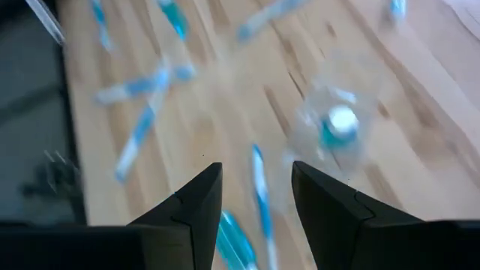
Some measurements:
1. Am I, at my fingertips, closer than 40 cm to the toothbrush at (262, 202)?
yes
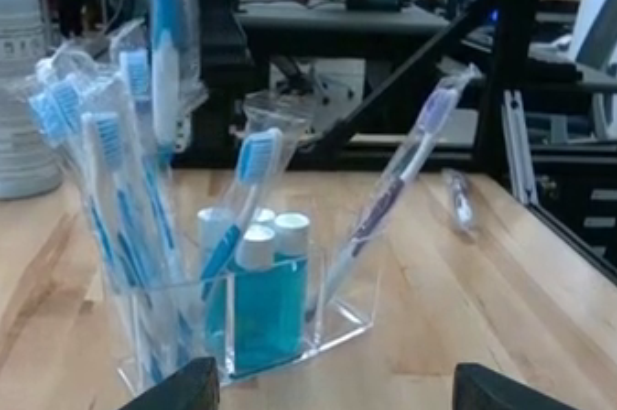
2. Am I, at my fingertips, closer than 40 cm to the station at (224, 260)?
yes
